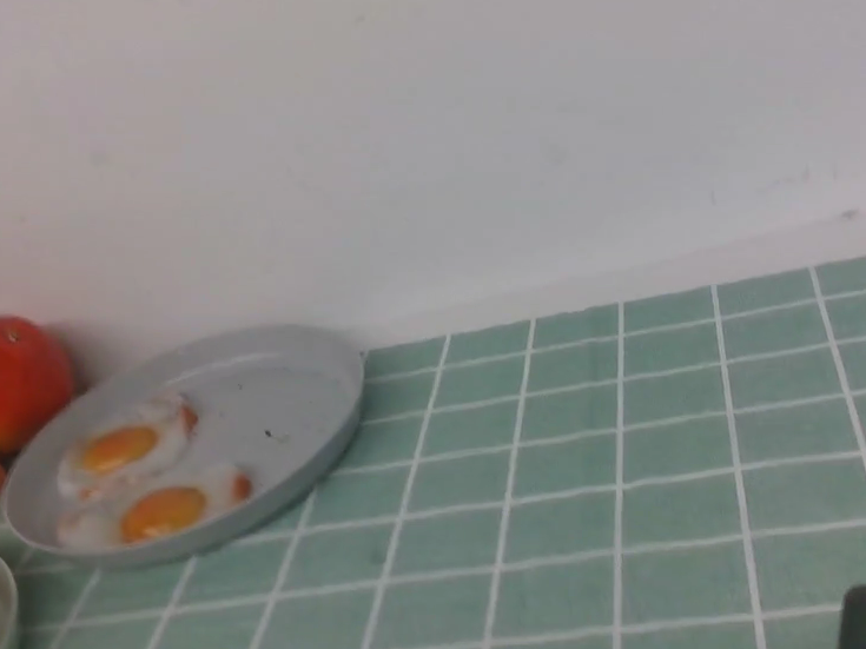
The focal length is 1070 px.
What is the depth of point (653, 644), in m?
0.36
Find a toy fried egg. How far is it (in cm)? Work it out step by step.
Position in the image: (131, 449)
Endpoints: (60, 490), (195, 412)
Span in the image = √((195 - 60)² + (490 - 412)²) = 156 px
Physical span ≈ 7.7 cm
Distance = focal length × physical span / span in the image = 1070 × 7.7 / 156 = 52.8 cm
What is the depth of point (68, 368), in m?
0.61
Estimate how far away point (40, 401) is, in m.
0.58
